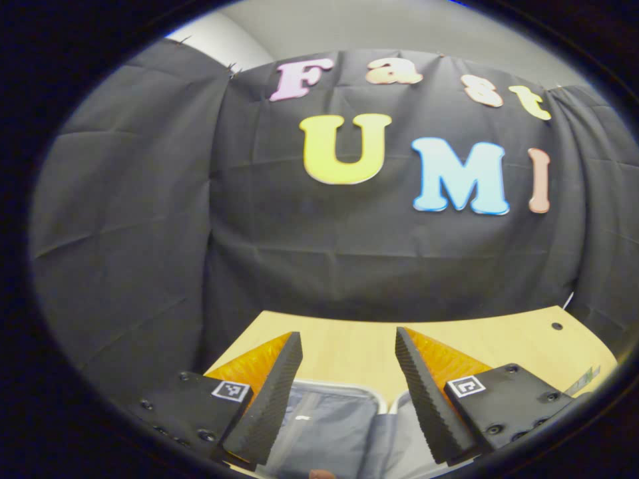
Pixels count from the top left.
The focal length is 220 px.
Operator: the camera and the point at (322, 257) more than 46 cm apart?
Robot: Yep
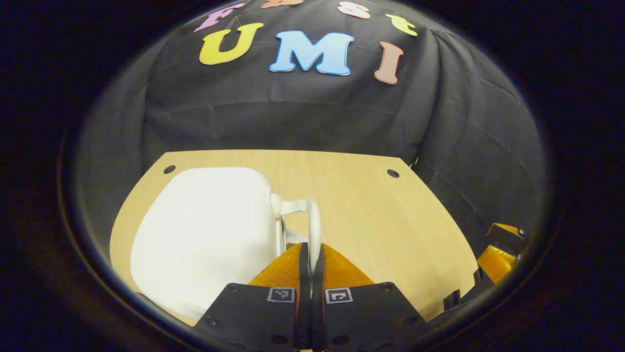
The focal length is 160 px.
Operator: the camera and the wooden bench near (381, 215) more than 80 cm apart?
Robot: Nope
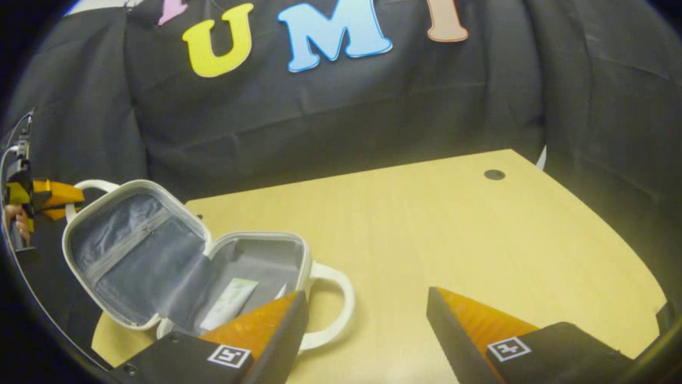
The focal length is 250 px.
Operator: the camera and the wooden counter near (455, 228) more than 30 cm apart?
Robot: Yep
